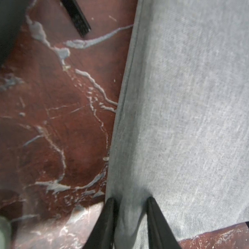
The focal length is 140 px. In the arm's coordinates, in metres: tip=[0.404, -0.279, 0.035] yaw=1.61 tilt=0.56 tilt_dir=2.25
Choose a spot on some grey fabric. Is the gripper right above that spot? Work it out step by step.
Grey fabric: pixel (212, 107)
Going straight down, the gripper lands at: (122, 192)
Offset right in the picture: about 0.038 m
Offset up in the picture: about 0.061 m
Picture right, in the arm's axes = (cos(yaw), sin(yaw)) = (cos(1.61), sin(1.61)) = (-0.039, 0.999)
Picture up, in the arm's axes = (-sin(yaw), cos(yaw)) = (-0.999, -0.039)
Move = offset right * picture right + offset up * picture up = 0.038 * (-0.039, 0.999) + 0.061 * (-0.999, -0.039) = (-0.062, 0.036) m
Goal = tip + move = (0.404, -0.279) + (-0.062, 0.036) = (0.342, -0.243) m
Distance to move = sqrt((-0.062)^2 + 0.036^2) = 0.072 m
Lined up (within 0.02 m)? 0.072 >= 0.02, so no
